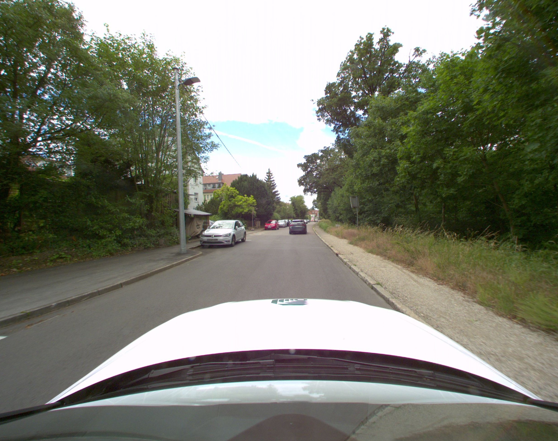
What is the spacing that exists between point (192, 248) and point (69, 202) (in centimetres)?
500

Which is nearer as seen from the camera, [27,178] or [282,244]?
[27,178]

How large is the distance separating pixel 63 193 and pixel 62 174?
1.55 m

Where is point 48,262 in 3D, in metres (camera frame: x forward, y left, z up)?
(7.15, 7.14, -1.28)

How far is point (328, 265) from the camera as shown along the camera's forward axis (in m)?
7.20

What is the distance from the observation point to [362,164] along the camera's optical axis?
12.7 m

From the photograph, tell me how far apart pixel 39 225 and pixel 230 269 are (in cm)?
653

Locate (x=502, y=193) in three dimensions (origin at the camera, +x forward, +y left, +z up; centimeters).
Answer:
(757, -801, 96)

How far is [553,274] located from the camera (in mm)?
3323

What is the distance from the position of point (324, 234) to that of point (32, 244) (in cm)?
1705

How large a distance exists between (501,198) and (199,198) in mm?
35881

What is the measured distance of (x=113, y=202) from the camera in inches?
431

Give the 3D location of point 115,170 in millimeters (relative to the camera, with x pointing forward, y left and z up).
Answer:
(10889, 7832, 2400)

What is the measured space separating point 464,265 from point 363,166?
9.17 m

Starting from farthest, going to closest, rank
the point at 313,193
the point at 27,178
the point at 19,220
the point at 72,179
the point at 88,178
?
the point at 313,193 > the point at 88,178 > the point at 72,179 > the point at 19,220 > the point at 27,178

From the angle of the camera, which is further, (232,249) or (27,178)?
(232,249)

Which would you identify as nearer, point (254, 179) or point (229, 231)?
point (229, 231)

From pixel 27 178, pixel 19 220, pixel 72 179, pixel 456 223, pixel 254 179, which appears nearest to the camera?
pixel 27 178

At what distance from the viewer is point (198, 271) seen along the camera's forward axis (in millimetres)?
6640

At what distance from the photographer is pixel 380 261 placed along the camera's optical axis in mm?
7062

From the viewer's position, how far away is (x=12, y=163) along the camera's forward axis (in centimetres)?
705

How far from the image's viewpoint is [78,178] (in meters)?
10.3

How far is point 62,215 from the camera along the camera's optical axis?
8521 mm
